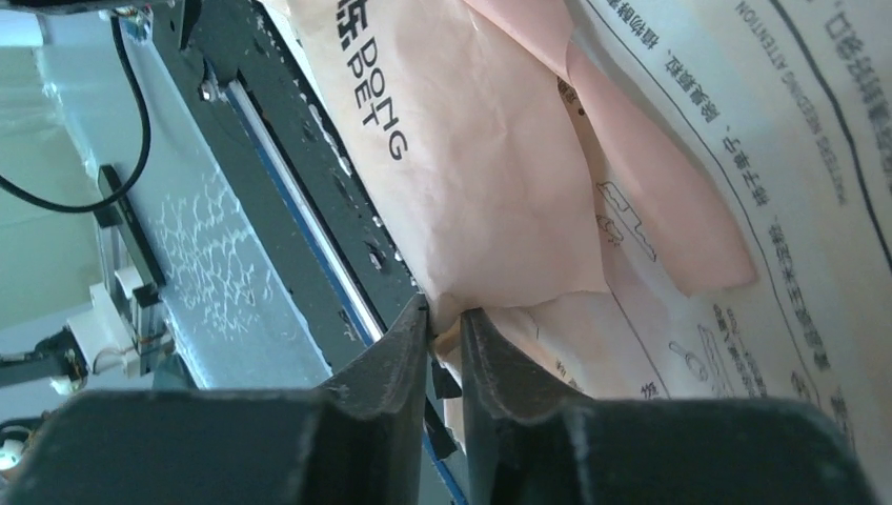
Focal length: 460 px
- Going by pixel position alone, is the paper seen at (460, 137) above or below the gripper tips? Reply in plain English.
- The paper seen at (460, 137) appears above the gripper tips in the image.
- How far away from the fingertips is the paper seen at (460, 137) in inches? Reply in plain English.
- Around 2.4 inches, I'd say.
